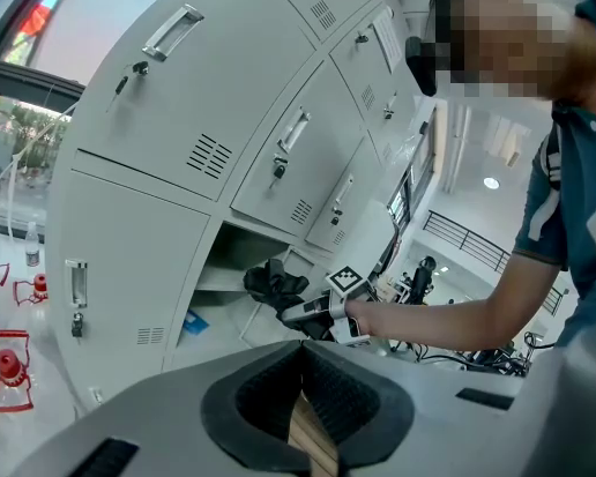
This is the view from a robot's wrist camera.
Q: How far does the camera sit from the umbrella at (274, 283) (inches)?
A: 15.4 inches
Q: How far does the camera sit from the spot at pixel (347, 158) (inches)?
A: 22.2 inches
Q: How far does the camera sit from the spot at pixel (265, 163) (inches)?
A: 14.7 inches
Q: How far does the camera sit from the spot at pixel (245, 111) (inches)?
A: 11.7 inches
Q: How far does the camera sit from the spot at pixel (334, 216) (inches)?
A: 26.1 inches
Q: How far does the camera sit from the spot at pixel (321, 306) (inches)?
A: 12.7 inches
